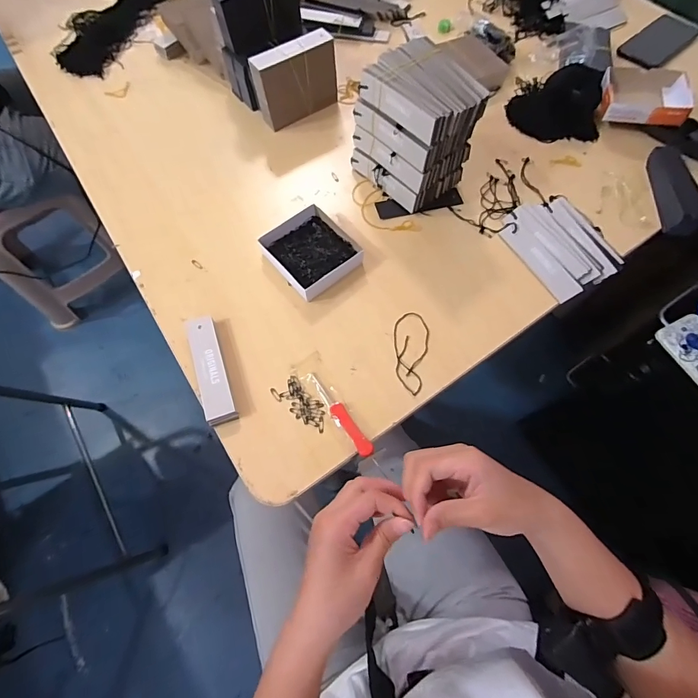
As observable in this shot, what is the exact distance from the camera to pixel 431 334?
476 mm

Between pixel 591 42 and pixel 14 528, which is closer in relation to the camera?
pixel 591 42

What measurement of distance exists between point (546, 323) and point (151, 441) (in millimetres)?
1216

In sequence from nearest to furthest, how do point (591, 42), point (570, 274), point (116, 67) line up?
point (570, 274) < point (591, 42) < point (116, 67)

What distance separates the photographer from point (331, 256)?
0.509m

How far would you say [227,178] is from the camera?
57.3cm

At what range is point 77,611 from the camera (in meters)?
1.017

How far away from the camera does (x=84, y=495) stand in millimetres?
1099

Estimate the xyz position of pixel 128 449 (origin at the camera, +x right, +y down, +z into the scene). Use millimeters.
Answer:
(-640, 287, 1145)

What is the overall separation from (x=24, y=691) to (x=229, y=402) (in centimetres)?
108.2

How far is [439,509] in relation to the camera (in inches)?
12.24

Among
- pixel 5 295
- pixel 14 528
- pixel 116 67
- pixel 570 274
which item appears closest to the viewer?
pixel 570 274

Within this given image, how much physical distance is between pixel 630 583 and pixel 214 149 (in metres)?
0.719

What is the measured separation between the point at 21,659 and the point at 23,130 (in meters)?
1.209

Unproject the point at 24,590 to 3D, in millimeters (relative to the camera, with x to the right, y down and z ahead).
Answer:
(-822, 607, 1020)

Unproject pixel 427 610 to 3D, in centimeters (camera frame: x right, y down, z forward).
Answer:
(10.6, 35.2, 55.3)

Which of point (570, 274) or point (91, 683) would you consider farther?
point (91, 683)

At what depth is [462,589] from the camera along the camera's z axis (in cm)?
55.3

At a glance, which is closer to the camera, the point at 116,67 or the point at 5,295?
the point at 116,67

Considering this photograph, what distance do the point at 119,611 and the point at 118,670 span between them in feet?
0.408

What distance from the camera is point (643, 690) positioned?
1.089 ft

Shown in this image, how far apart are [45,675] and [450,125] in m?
1.414

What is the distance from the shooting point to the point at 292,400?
448 millimetres
